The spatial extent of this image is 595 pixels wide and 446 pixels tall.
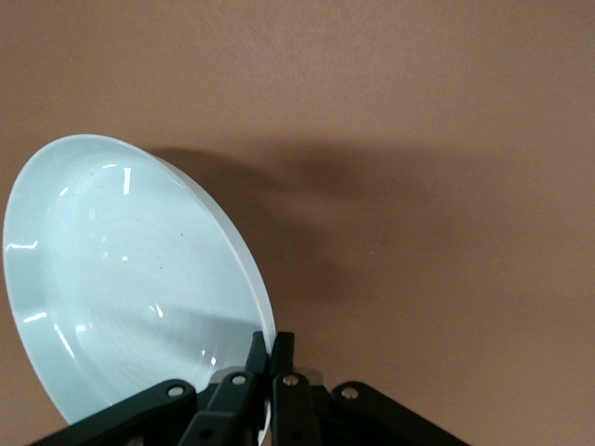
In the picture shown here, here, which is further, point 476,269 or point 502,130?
point 476,269

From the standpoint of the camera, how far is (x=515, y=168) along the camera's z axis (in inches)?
8.98

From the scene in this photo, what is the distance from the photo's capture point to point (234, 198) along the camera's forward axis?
9.57 inches

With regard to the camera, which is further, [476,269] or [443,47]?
[476,269]

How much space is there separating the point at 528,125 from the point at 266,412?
0.720 ft

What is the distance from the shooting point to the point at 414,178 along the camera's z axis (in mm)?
233

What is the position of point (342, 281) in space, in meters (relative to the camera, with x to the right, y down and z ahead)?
(0.031, 0.041, 0.259)

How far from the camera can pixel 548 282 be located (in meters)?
0.252

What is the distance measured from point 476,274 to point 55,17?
0.316 m

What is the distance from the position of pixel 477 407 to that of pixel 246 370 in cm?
25.0

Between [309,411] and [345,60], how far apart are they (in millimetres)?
190

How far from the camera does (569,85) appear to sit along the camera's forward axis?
21.1cm

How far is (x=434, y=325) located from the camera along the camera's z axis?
0.267m

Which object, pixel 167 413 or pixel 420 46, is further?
pixel 420 46

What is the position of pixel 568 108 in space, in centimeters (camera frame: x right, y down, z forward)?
(16.3, -7.0, 21.6)

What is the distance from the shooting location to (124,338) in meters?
0.215

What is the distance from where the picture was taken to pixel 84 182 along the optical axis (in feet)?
0.615

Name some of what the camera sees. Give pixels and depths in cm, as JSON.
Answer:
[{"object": "plate", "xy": [121, 278], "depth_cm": 20.4}]
